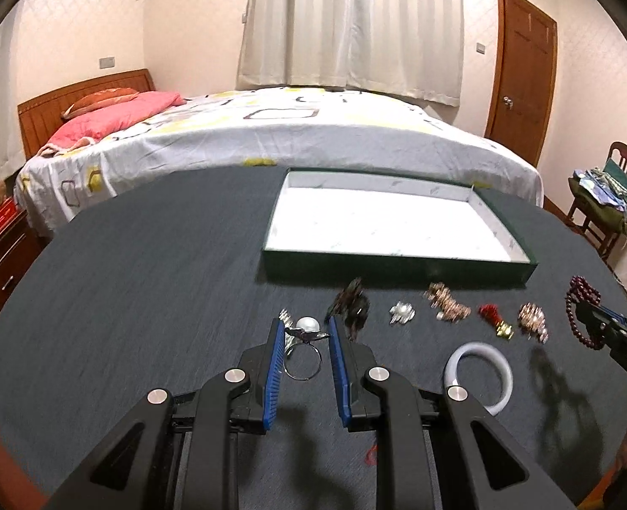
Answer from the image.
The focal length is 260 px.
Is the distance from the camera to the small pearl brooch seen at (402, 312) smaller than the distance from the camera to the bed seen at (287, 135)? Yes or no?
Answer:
yes
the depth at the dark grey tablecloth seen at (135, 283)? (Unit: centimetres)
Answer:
24.5 cm
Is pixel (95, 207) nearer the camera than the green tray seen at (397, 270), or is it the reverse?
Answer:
the green tray seen at (397, 270)
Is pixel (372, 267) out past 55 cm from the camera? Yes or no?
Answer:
no
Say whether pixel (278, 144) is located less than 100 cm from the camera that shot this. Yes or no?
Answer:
yes
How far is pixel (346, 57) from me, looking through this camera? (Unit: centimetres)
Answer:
144.2 cm
